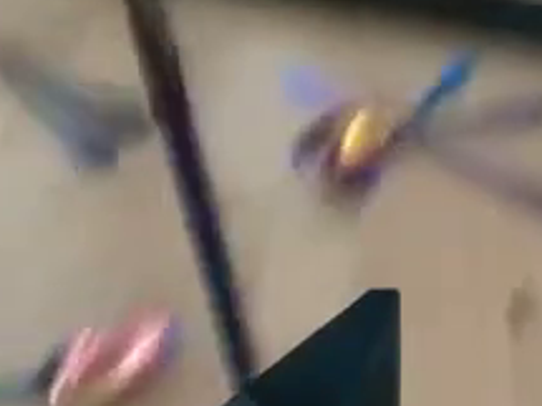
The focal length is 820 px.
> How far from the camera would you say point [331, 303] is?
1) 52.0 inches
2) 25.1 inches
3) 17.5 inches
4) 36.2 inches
3) 17.5 inches
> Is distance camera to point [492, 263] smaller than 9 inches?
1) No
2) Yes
1) No
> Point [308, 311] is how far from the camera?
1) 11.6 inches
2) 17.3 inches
2) 17.3 inches
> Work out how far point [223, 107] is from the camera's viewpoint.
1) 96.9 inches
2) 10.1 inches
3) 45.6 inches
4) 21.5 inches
4) 21.5 inches
